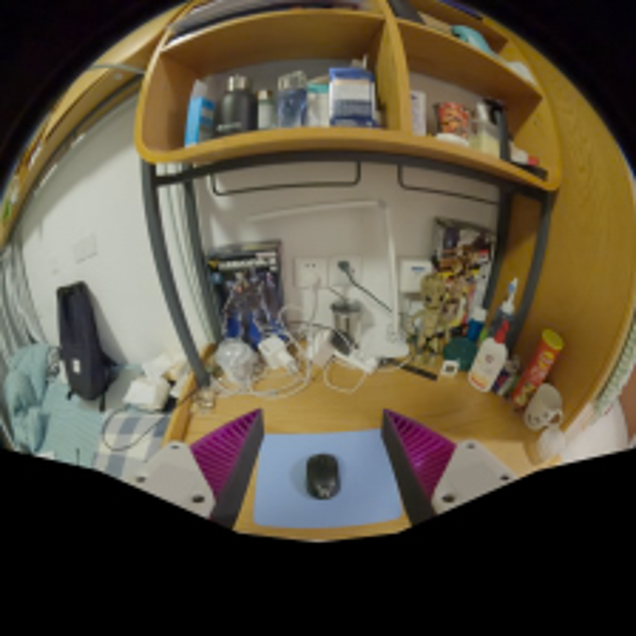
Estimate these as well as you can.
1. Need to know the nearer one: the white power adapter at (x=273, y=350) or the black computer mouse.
the black computer mouse
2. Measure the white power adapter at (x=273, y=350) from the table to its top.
around 2.4 inches
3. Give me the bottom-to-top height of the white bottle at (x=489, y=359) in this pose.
around 7.3 inches
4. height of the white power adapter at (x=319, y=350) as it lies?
around 3.8 inches
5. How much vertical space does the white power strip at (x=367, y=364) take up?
around 1.5 inches
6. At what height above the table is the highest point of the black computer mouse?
around 2.1 inches
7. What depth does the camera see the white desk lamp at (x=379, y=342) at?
around 27.9 inches
